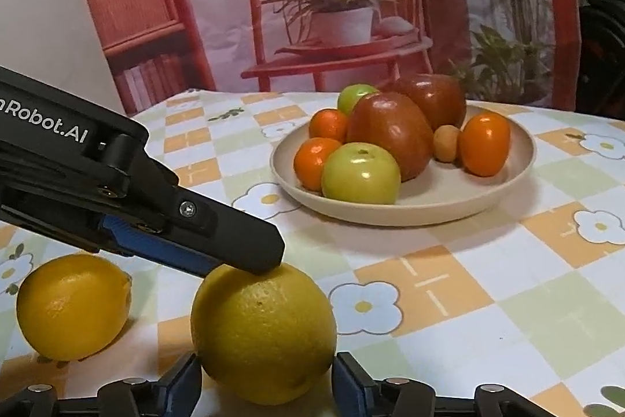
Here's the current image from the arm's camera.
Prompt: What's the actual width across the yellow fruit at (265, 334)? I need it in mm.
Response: 48 millimeters or so.

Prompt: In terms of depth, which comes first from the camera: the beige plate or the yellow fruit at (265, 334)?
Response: Should be the yellow fruit.

